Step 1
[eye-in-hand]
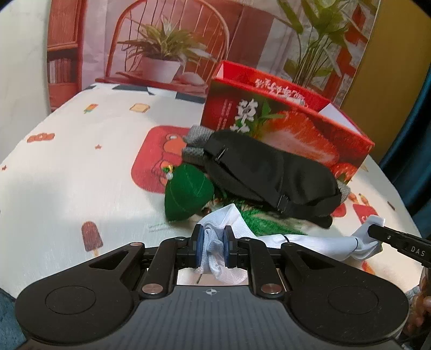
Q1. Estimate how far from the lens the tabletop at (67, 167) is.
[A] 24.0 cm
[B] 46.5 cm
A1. [A]

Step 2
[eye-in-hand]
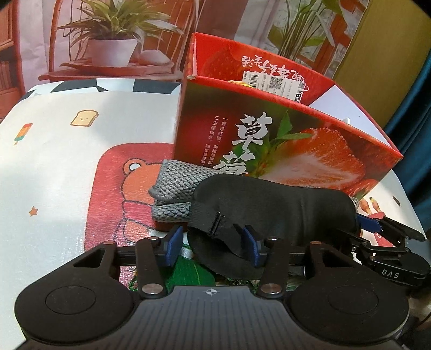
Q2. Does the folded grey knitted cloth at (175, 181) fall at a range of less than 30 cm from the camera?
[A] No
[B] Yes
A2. [B]

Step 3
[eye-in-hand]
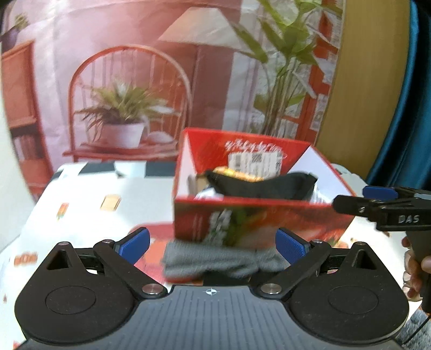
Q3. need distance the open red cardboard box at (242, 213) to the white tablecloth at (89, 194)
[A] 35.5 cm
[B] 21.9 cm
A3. [A]

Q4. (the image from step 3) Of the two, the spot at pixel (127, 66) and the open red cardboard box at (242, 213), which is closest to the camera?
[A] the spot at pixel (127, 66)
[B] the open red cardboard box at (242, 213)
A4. [B]

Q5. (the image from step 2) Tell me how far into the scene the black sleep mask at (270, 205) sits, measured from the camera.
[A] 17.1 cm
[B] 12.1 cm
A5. [A]

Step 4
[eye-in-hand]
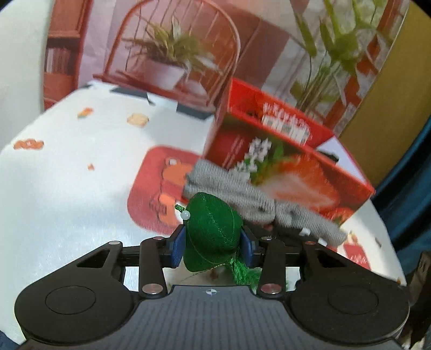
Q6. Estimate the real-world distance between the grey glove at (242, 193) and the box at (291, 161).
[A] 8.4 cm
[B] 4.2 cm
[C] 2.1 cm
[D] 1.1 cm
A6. [A]

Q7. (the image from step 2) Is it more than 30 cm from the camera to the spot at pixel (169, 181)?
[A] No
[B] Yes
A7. [A]

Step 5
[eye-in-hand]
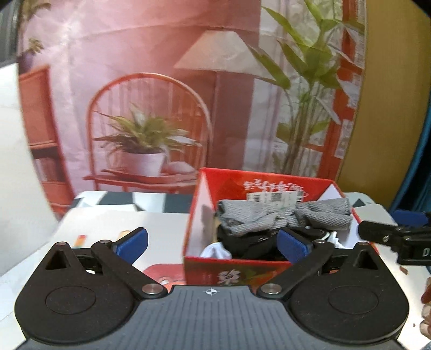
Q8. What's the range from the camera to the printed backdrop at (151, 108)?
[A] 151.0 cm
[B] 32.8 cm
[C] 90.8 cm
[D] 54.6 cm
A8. [D]

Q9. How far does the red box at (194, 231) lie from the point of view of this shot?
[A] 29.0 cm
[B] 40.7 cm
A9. [A]

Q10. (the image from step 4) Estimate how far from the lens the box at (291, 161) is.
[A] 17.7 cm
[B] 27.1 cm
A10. [B]

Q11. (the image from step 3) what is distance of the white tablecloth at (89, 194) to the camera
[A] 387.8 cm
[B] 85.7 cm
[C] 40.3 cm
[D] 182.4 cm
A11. [C]

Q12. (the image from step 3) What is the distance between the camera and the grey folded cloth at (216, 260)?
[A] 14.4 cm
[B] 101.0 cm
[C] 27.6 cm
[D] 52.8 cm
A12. [C]

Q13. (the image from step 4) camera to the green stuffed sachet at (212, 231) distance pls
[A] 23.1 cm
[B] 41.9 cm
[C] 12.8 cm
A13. [C]

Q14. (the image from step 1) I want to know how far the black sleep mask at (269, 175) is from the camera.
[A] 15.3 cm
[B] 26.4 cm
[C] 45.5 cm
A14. [B]

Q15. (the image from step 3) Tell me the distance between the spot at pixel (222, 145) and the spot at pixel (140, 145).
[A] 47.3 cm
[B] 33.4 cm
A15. [B]

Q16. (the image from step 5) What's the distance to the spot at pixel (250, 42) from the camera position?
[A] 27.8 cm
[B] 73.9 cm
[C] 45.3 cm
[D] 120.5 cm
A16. [C]

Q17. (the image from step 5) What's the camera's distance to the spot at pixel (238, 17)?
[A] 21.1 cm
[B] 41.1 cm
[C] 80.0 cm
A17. [B]

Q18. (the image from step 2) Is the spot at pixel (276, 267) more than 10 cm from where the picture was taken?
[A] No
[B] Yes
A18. [A]

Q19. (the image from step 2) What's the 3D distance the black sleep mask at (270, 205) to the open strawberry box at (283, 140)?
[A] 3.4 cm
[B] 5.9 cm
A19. [B]

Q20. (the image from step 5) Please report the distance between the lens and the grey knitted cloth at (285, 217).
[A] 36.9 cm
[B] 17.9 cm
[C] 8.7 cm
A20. [A]

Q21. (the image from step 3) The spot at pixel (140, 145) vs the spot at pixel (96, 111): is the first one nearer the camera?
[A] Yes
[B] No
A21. [B]

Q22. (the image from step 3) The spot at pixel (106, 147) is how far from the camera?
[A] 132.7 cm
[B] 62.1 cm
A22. [B]

